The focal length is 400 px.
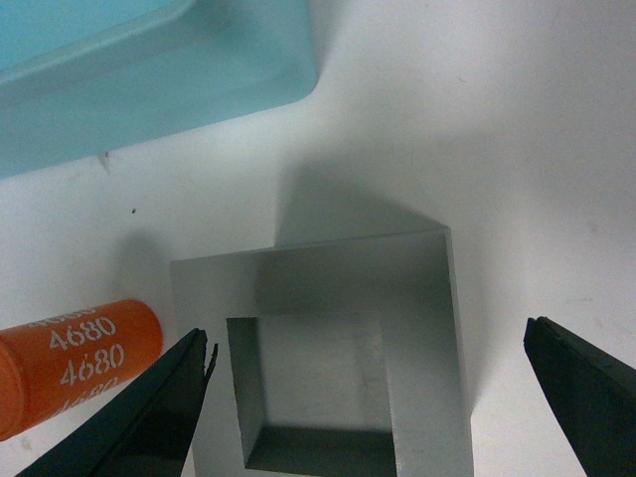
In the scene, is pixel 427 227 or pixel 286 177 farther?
pixel 286 177

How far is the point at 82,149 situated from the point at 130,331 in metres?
0.106

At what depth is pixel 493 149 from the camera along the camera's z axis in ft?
0.562

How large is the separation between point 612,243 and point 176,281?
0.170 meters

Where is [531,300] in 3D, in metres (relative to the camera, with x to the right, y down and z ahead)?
(0.092, 0.025, 0.170)

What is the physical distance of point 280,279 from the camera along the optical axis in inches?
4.78

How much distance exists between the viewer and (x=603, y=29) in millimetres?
156

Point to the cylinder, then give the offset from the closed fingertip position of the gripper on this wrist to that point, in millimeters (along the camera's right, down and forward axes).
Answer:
(75,363), offset (-121, 33, 81)

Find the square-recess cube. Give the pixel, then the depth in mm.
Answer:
(407, 297), 109 mm

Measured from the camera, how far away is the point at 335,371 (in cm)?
13.3

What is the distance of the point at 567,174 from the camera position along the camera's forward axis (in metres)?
0.163

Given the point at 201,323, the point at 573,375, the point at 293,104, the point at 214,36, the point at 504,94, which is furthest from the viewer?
the point at 293,104

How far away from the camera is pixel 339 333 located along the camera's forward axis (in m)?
0.131

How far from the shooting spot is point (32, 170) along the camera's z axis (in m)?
0.257

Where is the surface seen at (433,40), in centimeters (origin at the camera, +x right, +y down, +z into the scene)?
(5.1, -9.1, 17.6)

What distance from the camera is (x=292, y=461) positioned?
5.09 inches

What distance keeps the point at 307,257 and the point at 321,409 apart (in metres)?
0.057

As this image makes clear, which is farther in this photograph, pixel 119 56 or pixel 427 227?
pixel 427 227
